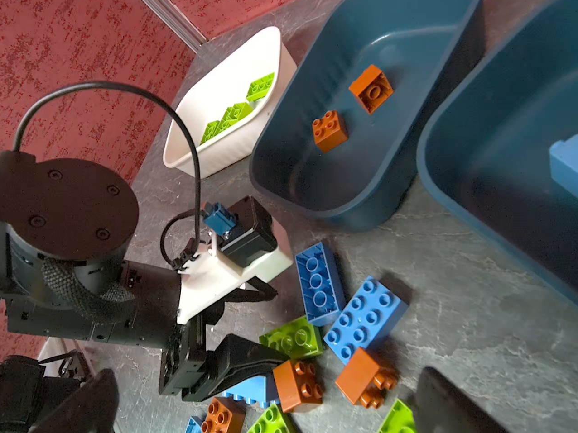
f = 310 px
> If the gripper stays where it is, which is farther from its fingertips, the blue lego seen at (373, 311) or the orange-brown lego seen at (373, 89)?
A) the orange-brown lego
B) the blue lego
A
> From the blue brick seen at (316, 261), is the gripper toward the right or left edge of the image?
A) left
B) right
A
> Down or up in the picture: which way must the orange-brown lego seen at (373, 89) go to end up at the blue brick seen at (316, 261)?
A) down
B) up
A
